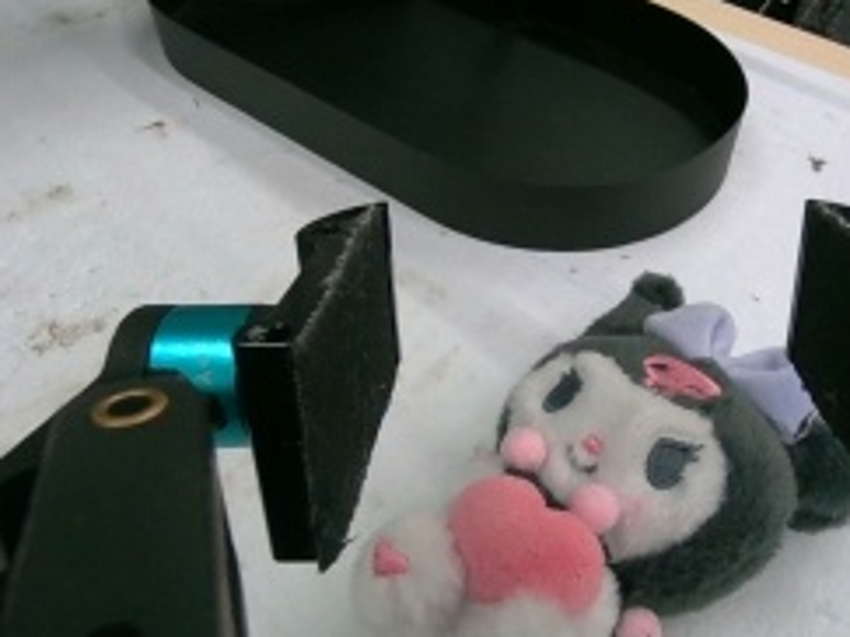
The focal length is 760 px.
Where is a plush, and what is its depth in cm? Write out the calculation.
Pixel: (673, 449)
Edges: (500, 410), (660, 614)
Apparent size = sqrt((660 - 500)^2 + (614 - 410)^2) = 259 px
Actual size: about 5.6 cm
Depth = focal length * actual size / apparent size = 760 * 5.6 / 259 = 16.4 cm
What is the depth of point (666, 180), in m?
0.264
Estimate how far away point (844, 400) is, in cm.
10.2
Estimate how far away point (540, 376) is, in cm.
17.8
